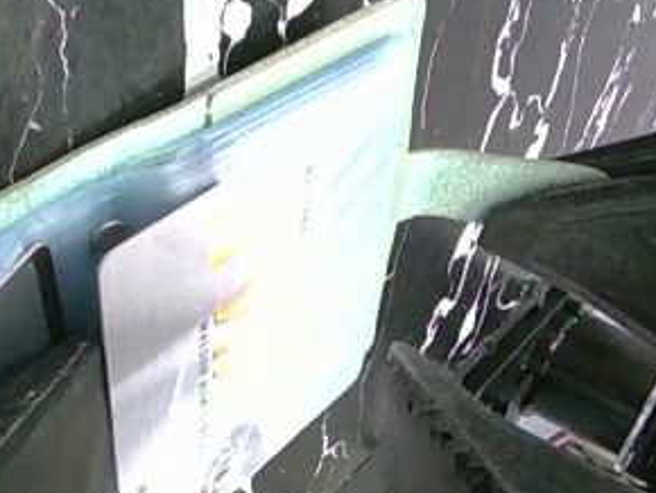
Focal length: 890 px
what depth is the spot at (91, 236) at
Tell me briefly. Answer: About 131 millimetres.
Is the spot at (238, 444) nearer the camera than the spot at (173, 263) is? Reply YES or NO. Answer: NO.
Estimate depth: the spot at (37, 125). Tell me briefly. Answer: Roughly 119 millimetres.
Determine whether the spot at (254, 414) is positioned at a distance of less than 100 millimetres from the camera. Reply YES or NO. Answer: NO.
